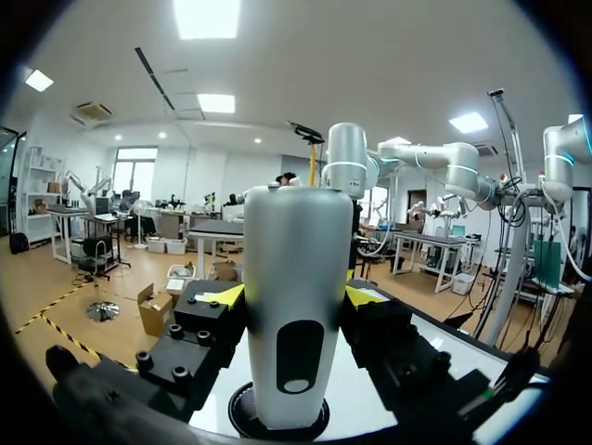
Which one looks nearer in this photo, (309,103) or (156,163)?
(309,103)

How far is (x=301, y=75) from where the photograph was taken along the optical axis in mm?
1899

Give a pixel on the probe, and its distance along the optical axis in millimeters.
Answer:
[296,307], 82 millimeters

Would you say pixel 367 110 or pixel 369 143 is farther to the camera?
pixel 369 143

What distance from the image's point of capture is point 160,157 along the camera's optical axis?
4.279 m

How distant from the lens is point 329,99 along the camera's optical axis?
243.6 centimetres

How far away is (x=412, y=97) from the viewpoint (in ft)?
6.171

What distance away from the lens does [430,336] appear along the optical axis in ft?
1.067

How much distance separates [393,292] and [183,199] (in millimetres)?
5119

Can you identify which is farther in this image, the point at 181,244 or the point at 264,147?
the point at 264,147

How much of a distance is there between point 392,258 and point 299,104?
3.372 m

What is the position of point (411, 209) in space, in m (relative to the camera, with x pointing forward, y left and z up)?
(3.120, -2.095, 0.224)

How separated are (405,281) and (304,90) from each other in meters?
3.337

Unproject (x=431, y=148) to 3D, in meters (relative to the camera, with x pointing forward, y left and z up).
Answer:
(0.567, -0.510, 0.274)

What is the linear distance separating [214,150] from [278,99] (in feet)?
9.261

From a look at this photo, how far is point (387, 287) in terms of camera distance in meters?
2.573

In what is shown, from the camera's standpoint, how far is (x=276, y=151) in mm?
5040

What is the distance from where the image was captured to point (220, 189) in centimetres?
477.4
